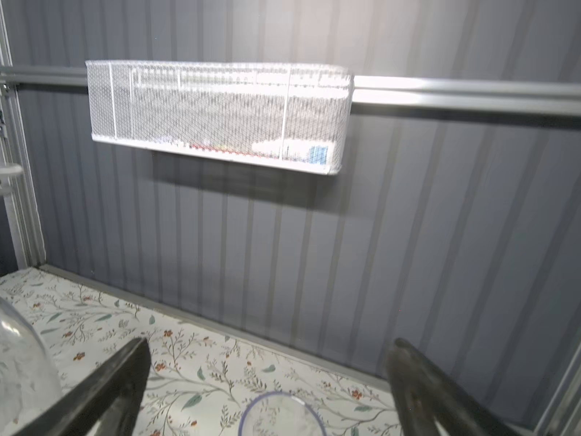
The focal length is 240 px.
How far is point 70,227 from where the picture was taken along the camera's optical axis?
0.611 meters

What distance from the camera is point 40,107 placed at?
0.533 meters

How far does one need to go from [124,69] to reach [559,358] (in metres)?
0.751

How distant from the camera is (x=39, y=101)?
53.0 cm

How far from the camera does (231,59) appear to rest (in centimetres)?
40.4

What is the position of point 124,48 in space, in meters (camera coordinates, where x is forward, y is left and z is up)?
(0.446, 0.327, 0.312)

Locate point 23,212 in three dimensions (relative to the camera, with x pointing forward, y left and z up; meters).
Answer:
(0.606, 0.736, 0.015)

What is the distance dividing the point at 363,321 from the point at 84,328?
1.801 ft

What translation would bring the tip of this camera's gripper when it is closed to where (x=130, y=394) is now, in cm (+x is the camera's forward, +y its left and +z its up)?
(-2.1, 4.1, -0.4)

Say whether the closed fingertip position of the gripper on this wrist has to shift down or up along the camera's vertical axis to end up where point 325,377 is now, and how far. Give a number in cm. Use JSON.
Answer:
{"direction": "down", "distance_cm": 21.8}

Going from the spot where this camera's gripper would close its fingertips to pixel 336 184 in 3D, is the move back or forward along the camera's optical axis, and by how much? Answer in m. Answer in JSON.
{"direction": "forward", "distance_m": 0.322}

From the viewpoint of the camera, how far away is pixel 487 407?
0.453 m

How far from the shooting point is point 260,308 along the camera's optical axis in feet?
1.710

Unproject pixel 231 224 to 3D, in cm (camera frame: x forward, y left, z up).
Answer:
(48.6, 12.2, -1.2)

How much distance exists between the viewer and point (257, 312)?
0.525m

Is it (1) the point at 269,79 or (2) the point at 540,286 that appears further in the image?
(2) the point at 540,286

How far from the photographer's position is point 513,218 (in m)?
0.372

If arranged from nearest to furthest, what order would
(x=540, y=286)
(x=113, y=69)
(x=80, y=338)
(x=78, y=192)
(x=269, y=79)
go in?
(x=269, y=79) < (x=113, y=69) < (x=540, y=286) < (x=80, y=338) < (x=78, y=192)

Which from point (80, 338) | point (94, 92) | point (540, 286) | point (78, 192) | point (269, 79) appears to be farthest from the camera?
point (78, 192)

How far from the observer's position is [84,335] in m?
0.447

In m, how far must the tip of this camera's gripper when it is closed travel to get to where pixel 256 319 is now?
0.469

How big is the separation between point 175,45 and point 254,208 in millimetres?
313

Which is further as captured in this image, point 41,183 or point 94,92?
point 41,183

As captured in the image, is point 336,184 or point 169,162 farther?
point 169,162

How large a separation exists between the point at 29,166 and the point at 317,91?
2.603ft

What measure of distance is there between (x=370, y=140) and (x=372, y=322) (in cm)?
30.3

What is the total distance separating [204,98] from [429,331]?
0.503 metres
